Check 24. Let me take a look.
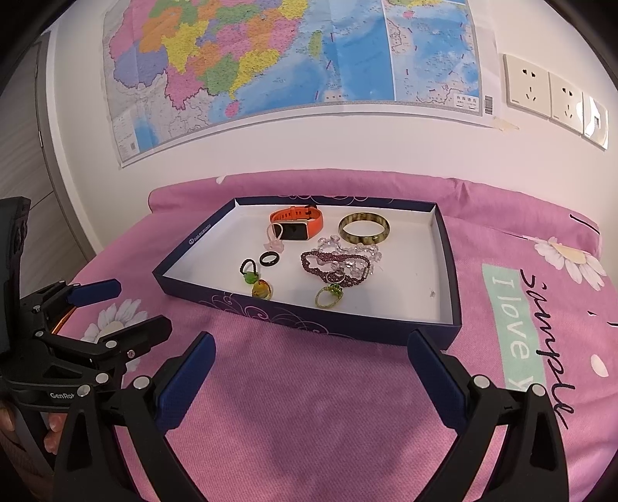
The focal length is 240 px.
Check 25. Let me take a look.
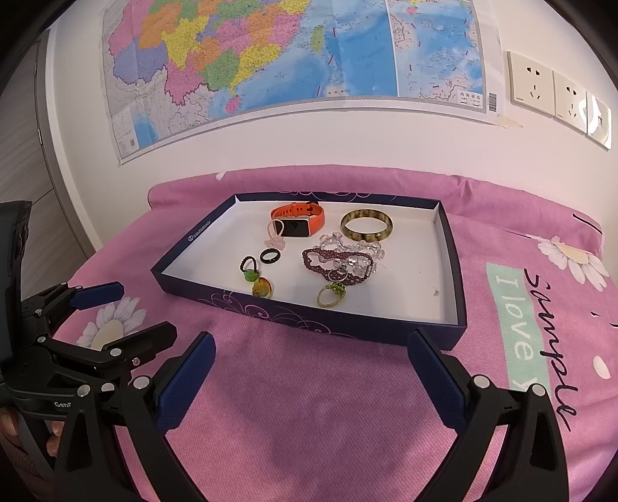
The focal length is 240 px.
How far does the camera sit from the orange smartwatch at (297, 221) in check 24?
Approximately 10.6 in.

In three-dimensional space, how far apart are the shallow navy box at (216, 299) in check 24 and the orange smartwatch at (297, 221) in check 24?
I get 5.0 in.

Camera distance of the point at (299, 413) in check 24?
5.2 in from the camera.

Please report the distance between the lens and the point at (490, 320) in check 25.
It's 6.1 in away.

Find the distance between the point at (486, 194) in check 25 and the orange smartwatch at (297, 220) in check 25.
Roughly 11.1 in in a straight line.

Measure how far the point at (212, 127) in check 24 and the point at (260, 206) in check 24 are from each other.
Somewhere around 8.6 in.

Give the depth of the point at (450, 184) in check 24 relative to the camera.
Around 11.6 in.

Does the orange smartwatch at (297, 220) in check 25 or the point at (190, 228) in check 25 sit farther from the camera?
I'd go with the point at (190, 228) in check 25.

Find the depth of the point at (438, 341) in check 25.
It's about 5.5 in away.

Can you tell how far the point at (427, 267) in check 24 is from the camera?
Its depth is about 8.6 in.

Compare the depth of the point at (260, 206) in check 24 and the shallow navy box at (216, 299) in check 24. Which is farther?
My answer is the point at (260, 206) in check 24.

